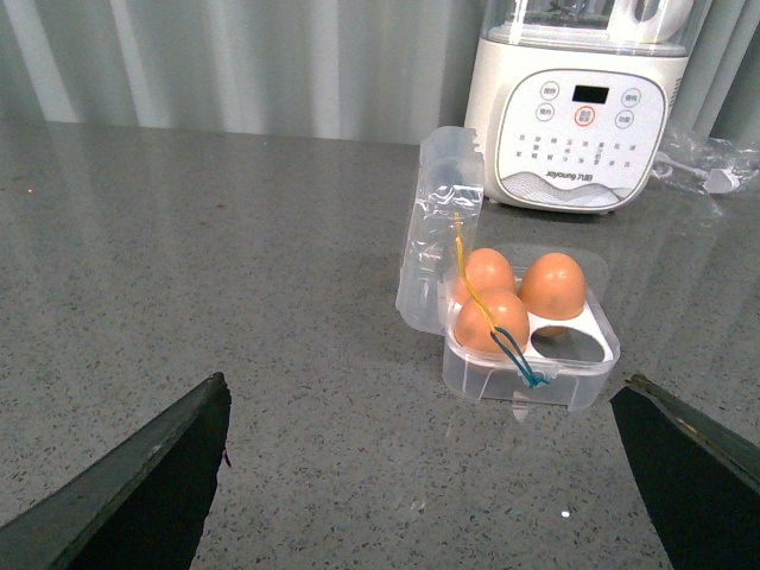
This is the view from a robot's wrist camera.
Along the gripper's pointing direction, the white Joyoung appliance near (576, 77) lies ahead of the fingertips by 40.7 cm.
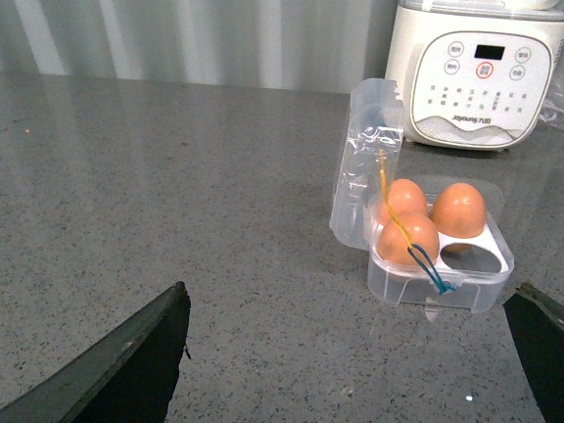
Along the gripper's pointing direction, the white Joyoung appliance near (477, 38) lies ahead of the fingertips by 40.7 cm.
